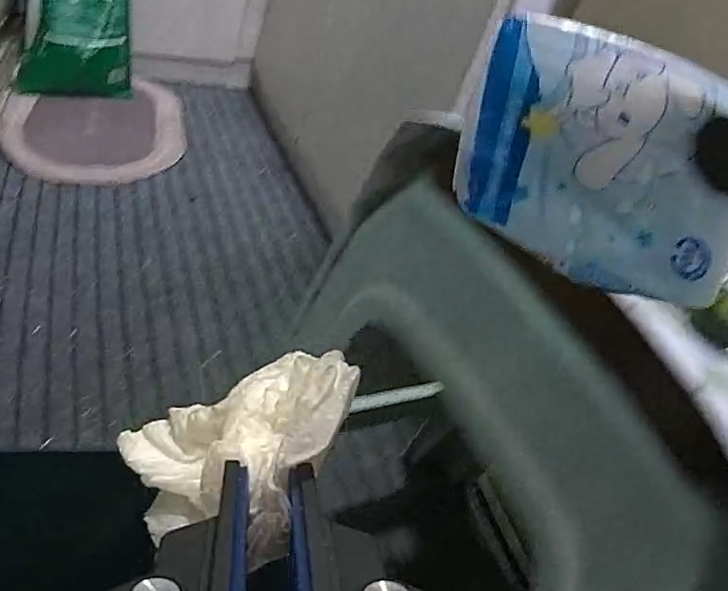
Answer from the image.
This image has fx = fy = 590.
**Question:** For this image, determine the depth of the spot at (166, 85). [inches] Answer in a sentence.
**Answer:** Measured from the camera, the spot at (166, 85) is 53.0 in away.

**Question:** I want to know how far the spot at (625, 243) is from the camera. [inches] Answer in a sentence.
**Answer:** Relative to the camera, the spot at (625, 243) sits at a depth of 5.4 in.

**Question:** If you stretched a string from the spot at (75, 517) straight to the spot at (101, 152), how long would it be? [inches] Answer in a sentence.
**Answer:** The actual distance between the spot at (75, 517) and the spot at (101, 152) is close to 34.9 in.

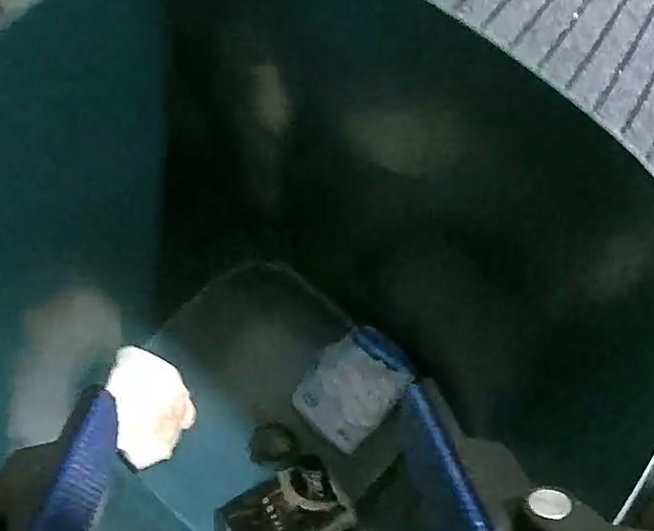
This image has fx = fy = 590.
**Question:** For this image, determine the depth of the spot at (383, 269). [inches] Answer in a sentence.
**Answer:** Measured from the camera, the spot at (383, 269) is 12.5 in away.

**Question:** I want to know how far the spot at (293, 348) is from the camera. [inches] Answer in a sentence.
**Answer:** Relative to the camera, the spot at (293, 348) sits at a depth of 15.9 in.

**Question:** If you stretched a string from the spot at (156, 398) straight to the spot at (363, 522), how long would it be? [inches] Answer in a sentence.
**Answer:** The actual distance between the spot at (156, 398) and the spot at (363, 522) is close to 6.2 in.

